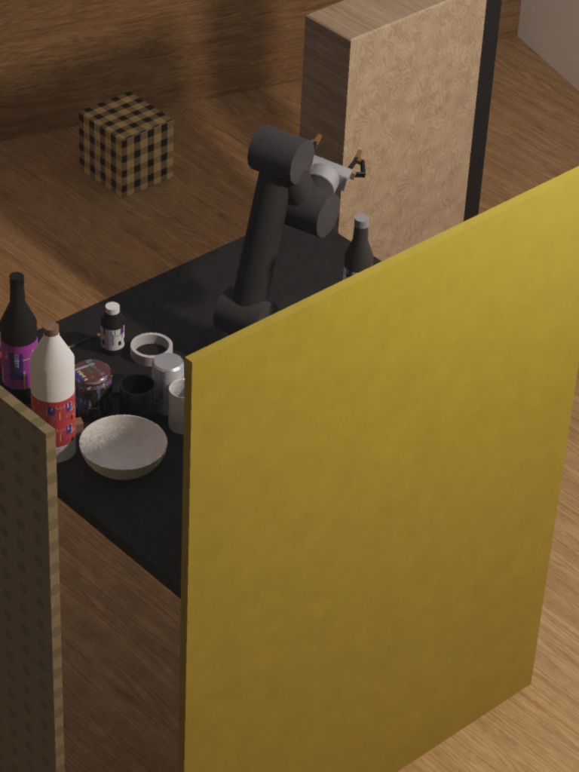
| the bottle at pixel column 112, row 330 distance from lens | 4.86 m. |
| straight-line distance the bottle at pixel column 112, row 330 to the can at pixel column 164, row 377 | 0.24 m. |
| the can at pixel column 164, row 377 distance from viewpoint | 4.68 m. |
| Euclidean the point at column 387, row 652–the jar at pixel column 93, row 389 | 0.87 m. |
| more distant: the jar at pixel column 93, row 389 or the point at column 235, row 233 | The point at column 235, row 233. |
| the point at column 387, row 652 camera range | 4.91 m. |
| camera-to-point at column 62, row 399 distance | 4.52 m. |
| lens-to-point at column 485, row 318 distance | 4.53 m. |
